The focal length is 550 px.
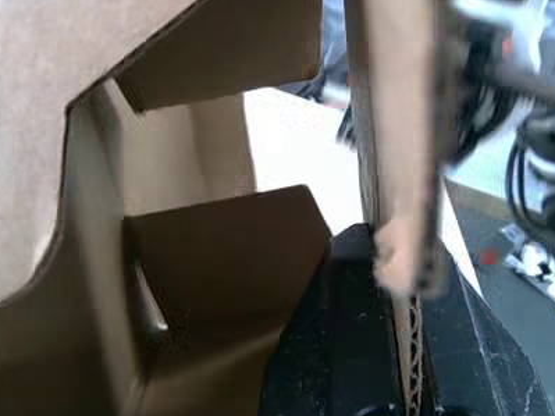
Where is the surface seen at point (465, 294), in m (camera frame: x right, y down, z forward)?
(0.025, 0.011, 0.071)

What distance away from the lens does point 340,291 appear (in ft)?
0.237

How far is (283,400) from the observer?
63 mm

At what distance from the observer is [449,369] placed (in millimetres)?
61

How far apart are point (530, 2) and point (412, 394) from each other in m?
0.176

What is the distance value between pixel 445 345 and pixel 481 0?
0.558 feet

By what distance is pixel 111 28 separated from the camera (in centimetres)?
5.4

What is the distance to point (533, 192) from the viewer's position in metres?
0.386

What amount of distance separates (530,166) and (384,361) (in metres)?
0.353

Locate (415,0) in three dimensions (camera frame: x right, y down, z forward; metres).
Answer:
(0.015, -0.023, 0.059)

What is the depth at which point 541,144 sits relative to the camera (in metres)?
0.348

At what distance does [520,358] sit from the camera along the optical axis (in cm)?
6.5

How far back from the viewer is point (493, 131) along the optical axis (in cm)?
22.3

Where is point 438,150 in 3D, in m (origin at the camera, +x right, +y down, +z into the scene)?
(0.018, -0.006, 0.060)

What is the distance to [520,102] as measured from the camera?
20.8 centimetres
